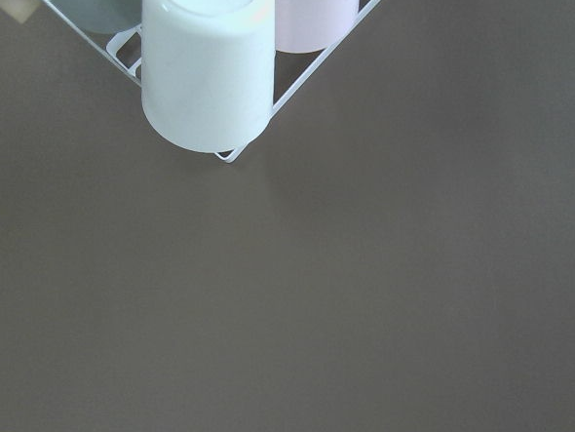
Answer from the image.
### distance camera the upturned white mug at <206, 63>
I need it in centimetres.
roughly 21.2 centimetres

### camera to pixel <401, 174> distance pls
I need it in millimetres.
roughly 340 millimetres

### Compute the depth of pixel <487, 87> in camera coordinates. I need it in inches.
roughly 13.3 inches

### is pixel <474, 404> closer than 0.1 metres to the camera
no

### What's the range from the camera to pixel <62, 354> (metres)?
roughly 0.355 metres

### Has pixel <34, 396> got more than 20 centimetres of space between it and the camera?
yes

